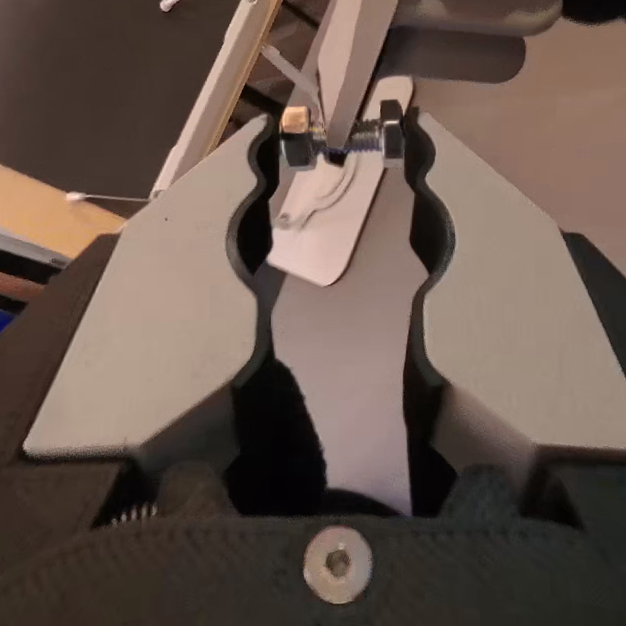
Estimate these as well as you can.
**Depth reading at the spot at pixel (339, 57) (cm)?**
The depth is 13.6 cm.

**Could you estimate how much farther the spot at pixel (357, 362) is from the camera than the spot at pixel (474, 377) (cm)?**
Something like 40.6 cm.

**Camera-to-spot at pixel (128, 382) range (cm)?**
Looks like 7.5 cm.

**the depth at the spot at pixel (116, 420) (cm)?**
That's 7.1 cm.

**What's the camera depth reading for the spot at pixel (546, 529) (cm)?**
That's 5.7 cm.

